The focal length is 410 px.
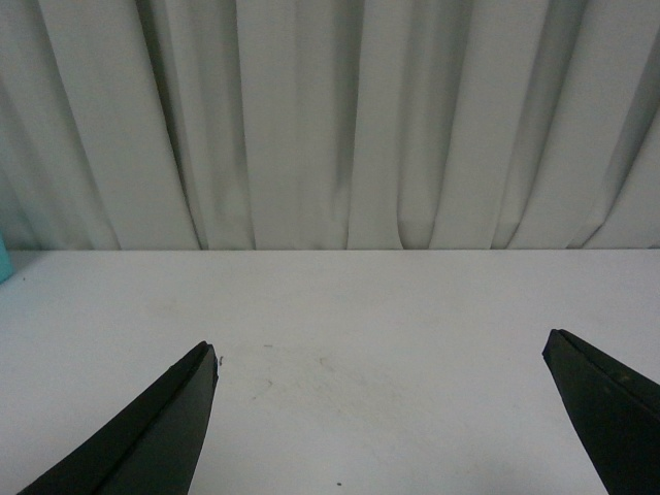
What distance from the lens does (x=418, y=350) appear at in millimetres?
464

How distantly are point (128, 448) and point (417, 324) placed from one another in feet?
1.509

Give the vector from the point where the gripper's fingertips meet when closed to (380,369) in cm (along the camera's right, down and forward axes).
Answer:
(4.5, 10.3, 33.9)

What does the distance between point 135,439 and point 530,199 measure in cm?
57.2

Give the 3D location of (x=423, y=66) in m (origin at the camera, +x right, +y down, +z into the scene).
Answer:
(0.102, -0.203, 0.447)

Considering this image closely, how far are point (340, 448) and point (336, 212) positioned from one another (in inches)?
11.79

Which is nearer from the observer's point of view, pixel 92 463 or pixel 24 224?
pixel 92 463

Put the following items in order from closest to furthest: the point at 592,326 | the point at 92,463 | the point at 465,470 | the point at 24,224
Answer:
the point at 92,463, the point at 465,470, the point at 592,326, the point at 24,224

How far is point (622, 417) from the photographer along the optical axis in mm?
76

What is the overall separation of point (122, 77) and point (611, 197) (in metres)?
0.615

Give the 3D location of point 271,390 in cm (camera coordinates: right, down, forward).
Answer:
(-5.9, 14.0, 41.5)

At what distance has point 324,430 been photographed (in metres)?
0.375

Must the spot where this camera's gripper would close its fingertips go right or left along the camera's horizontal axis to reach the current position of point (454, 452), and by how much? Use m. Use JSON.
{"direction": "right", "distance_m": 0.100}

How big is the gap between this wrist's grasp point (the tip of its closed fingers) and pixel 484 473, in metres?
0.312

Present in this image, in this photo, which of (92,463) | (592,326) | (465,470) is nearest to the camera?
(92,463)

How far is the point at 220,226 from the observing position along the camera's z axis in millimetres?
572

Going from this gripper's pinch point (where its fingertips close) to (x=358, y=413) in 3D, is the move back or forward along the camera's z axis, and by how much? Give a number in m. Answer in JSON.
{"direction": "forward", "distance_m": 0.291}

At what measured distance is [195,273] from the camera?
0.599m

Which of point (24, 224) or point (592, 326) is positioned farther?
point (24, 224)

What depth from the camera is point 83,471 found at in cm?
6.3

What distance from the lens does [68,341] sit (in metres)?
0.478

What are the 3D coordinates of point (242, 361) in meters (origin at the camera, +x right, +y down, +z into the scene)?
(-0.096, 0.120, 0.450)

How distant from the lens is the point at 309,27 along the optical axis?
42.2cm

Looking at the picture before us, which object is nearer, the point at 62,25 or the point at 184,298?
the point at 62,25

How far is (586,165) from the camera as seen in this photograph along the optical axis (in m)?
0.501

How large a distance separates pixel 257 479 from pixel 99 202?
41.4 centimetres

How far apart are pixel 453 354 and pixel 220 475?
10.57 inches
